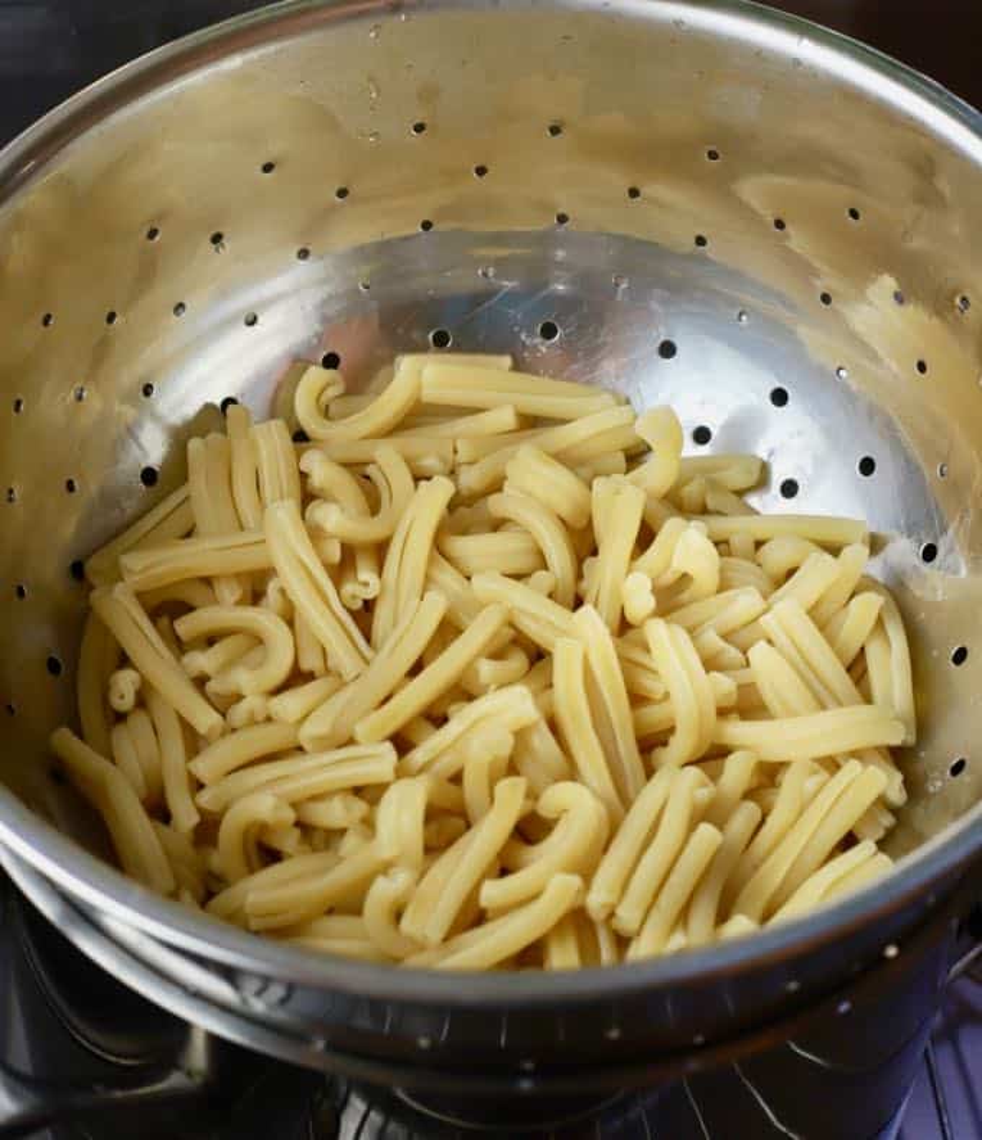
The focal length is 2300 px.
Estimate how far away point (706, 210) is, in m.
0.583
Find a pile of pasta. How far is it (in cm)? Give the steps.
Position in the image: (485, 678)
Edges: (81, 649), (913, 718)
Span in the image = sqrt((913 - 81)^2 + (718 - 649)^2) = 835 px
Real span ≈ 19.5 cm
Depth = focal length * real span / span in the image = 2300 * 19.5 / 835 = 53.7 cm
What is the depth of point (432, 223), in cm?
59.8
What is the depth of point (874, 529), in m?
0.575
